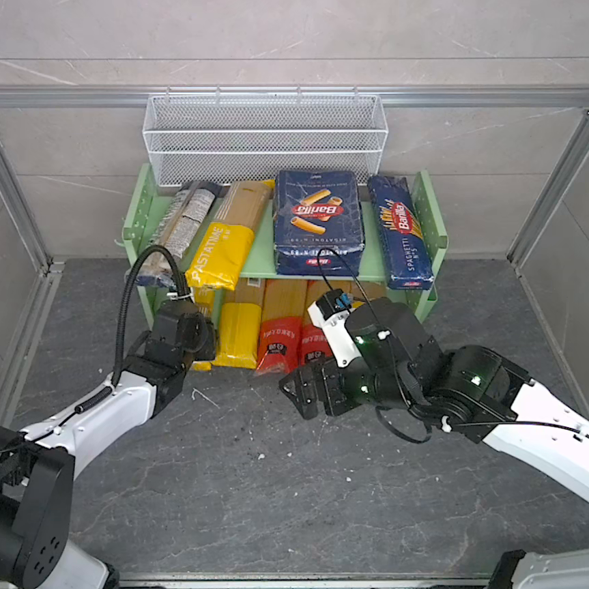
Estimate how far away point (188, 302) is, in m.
0.778
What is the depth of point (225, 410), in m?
0.971
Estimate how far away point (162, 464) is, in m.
0.902
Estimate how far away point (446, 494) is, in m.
0.869
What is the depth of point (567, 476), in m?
0.450
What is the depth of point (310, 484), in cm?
88.1
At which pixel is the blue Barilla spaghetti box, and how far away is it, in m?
(402, 235), 0.832 m
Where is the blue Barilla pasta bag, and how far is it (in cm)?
(317, 216), 82.7 cm
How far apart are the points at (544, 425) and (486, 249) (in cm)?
90.5
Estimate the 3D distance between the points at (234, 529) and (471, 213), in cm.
86.5
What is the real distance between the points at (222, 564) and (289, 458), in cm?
21.0
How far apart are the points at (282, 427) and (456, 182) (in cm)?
65.4
